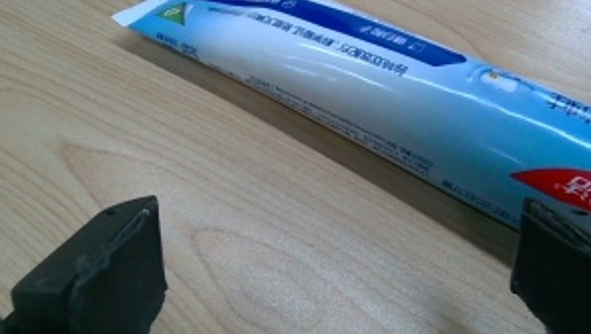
closer to viewer the point at (308, 153) vs the toothpaste tube at (437, 103) ... The toothpaste tube at (437, 103)
closer to viewer the point at (65, 176) vs the point at (577, 320) ... The point at (577, 320)
closer to viewer the point at (390, 324) vs the point at (268, 41) ... The point at (390, 324)
the point at (308, 153) distance from the toothpaste tube at (437, 103) ... 4.5 cm
the point at (210, 262) to the point at (577, 320) dist ... 9.0 cm
measured depth of the point at (5, 176) ... 14.1 cm
est. distance the point at (268, 41) to the point at (390, 324) ... 9.4 cm
